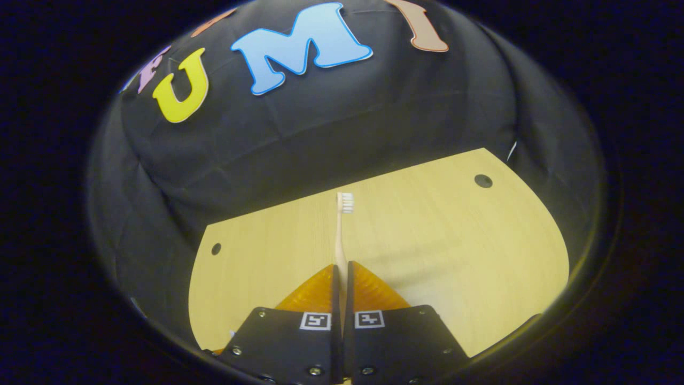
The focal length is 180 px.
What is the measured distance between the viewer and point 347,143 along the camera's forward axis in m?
0.494

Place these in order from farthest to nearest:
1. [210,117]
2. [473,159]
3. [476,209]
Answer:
[473,159] > [210,117] > [476,209]

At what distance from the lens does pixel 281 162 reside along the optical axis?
20.26 inches

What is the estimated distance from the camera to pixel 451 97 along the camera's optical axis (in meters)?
0.400

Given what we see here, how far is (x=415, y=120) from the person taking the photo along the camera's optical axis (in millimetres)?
458

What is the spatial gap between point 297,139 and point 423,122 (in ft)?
1.320

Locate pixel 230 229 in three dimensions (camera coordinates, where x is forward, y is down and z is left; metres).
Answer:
(0.496, 0.130, 0.393)

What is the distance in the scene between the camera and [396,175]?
495 millimetres

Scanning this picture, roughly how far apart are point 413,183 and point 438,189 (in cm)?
7.6

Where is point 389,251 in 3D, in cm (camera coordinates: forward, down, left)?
(32.7, 12.6, -9.6)

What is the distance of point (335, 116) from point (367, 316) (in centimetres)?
48.9

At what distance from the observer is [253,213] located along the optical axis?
529mm

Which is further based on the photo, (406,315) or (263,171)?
(263,171)

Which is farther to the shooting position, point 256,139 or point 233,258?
point 256,139

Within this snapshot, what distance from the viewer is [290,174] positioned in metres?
0.550

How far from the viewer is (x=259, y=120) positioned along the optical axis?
1.342ft

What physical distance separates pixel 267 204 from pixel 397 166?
1.676ft
